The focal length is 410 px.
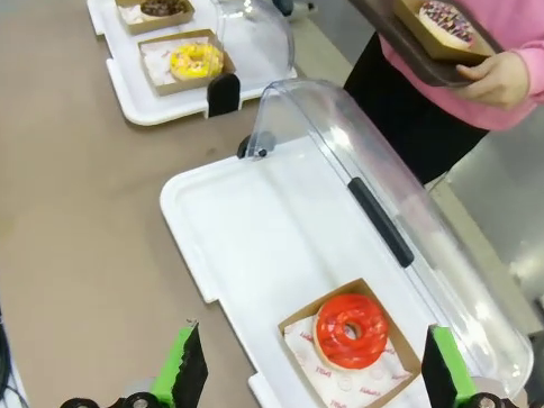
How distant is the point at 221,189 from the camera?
0.562 meters

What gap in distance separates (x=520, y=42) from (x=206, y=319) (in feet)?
2.151

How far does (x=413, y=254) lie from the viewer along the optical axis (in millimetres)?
329

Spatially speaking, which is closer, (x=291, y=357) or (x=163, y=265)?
(x=291, y=357)

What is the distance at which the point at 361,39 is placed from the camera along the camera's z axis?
2439 mm

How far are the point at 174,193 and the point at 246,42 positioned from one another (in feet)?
1.176

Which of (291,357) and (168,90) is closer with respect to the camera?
(291,357)

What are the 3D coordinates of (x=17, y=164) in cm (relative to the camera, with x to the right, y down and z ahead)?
(-39.1, -6.4, 54.0)

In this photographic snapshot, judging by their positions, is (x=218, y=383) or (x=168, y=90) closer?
(x=218, y=383)

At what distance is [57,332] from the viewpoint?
1.404 feet

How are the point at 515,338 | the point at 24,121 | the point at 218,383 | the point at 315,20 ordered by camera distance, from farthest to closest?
the point at 315,20 → the point at 24,121 → the point at 218,383 → the point at 515,338

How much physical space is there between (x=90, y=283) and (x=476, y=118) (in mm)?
758

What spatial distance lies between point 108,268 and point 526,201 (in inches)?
87.76

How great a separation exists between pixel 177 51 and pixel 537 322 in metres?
1.883

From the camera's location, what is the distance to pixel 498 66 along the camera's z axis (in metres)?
0.460

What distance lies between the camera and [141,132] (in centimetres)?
60.6

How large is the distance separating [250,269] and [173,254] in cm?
10.0

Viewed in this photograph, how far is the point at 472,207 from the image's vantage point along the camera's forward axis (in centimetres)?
188.9

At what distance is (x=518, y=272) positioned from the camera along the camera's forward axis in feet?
5.670

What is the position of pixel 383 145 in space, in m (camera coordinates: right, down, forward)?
(0.121, -0.064, 0.430)

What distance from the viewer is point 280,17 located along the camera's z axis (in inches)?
23.08

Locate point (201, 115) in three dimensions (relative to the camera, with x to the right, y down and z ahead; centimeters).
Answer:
(-11.4, -14.3, 64.4)

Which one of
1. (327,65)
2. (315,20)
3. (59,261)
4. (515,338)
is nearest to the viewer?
(515,338)
